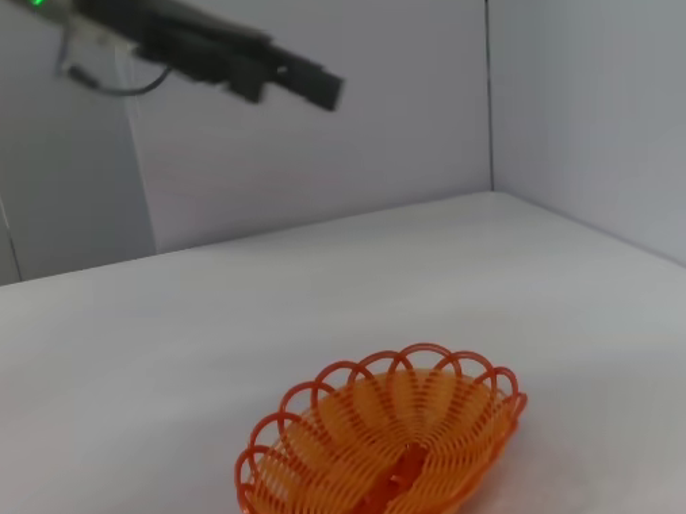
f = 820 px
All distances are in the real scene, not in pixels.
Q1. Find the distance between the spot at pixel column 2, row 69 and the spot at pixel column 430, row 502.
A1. 95.6 centimeters

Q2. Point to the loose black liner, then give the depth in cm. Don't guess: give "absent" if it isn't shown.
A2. absent

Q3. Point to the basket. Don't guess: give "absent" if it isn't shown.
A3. column 345, row 425

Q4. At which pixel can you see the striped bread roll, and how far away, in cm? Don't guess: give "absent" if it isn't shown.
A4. absent

